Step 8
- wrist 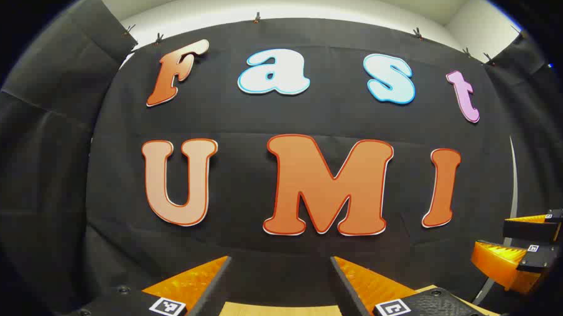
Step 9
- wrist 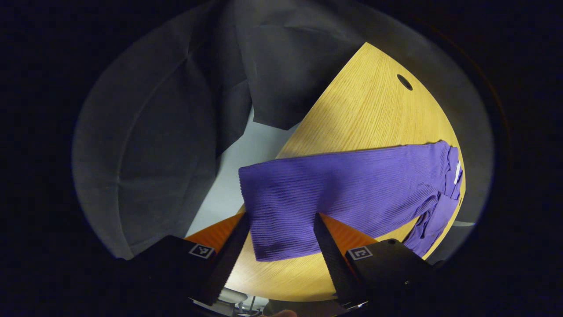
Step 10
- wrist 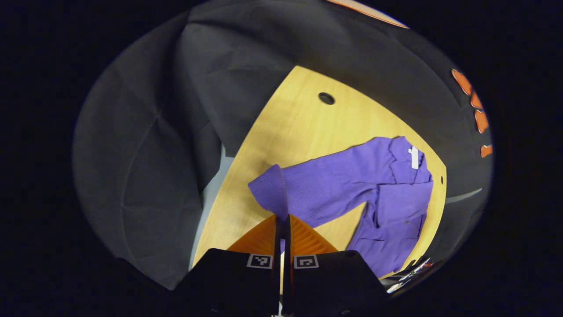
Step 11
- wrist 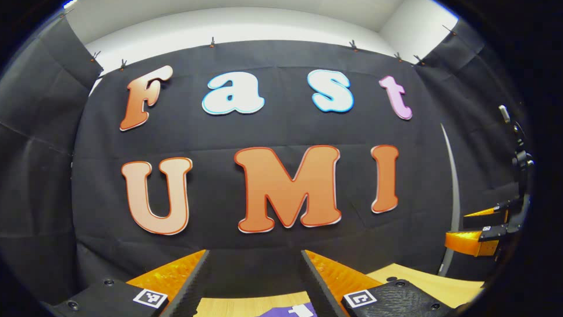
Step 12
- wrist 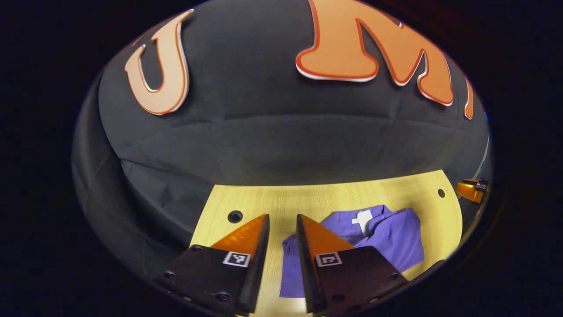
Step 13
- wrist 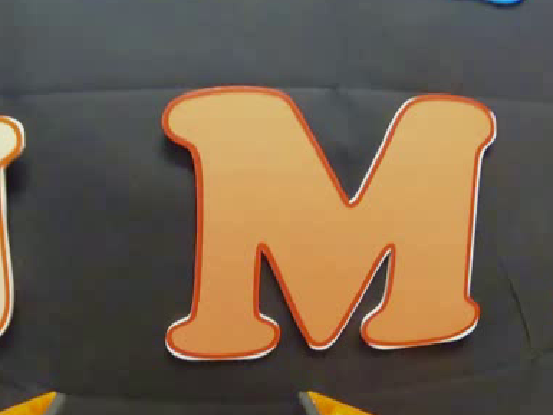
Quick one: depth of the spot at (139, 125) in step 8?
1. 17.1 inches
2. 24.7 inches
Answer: 2
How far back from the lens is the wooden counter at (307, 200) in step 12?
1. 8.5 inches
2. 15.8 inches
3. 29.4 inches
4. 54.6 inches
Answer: 2
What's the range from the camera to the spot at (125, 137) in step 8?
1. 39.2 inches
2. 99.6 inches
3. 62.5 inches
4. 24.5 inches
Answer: 4
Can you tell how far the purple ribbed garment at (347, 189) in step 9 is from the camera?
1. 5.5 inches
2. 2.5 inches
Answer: 1
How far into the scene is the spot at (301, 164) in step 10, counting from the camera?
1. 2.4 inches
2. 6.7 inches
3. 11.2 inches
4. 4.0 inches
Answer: 3
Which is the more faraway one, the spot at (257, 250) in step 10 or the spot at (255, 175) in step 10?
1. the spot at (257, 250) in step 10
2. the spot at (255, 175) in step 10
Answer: 2
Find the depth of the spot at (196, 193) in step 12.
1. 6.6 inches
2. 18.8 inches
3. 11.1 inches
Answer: 2
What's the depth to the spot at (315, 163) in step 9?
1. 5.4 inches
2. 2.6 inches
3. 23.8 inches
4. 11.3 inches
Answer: 1
